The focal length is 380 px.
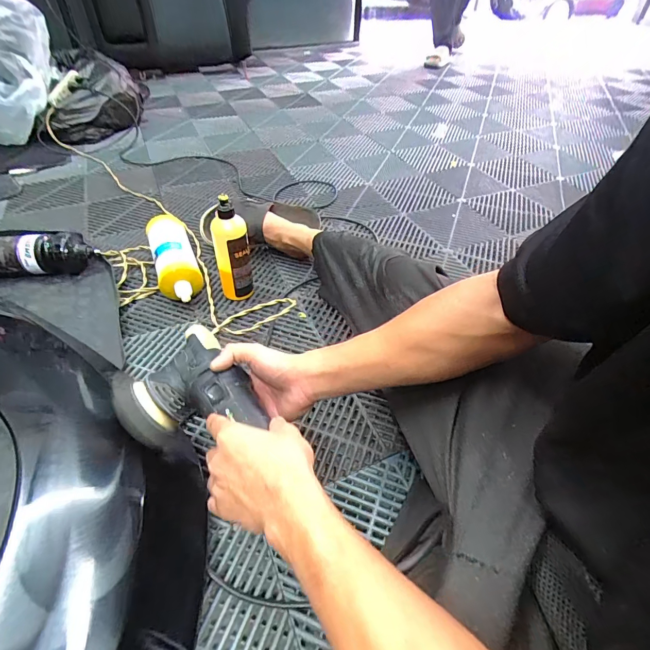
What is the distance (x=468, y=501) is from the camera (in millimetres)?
352

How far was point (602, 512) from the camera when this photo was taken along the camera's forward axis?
0.885 feet

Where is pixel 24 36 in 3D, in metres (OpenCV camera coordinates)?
(-0.962, -0.925, 1.227)

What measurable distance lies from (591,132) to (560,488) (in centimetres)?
167.2

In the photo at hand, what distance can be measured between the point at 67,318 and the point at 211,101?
134.6cm

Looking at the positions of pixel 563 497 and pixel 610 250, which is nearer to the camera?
pixel 610 250

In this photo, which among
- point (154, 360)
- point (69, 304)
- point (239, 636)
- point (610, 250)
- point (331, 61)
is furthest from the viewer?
point (331, 61)

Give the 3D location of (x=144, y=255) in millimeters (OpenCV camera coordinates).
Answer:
(-420, -161, 892)

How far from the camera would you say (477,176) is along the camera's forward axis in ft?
3.862

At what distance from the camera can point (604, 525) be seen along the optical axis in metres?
0.268

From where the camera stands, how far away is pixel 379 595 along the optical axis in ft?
0.778

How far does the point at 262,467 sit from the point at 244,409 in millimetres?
120

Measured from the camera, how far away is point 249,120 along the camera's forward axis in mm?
1484

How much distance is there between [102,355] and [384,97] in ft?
5.403

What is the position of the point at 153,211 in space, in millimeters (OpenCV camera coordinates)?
(-463, -307, 1035)

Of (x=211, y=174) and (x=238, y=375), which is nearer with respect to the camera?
(x=238, y=375)

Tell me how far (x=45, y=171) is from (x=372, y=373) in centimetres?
129.2

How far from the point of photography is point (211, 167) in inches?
46.81

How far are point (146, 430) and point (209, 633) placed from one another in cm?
23.8

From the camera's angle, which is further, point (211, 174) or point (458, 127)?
point (458, 127)

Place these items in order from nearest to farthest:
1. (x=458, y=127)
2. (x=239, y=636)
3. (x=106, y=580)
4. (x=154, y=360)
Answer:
1. (x=106, y=580)
2. (x=239, y=636)
3. (x=154, y=360)
4. (x=458, y=127)

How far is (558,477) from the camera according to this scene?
298 mm

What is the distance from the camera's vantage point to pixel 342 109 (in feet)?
5.241
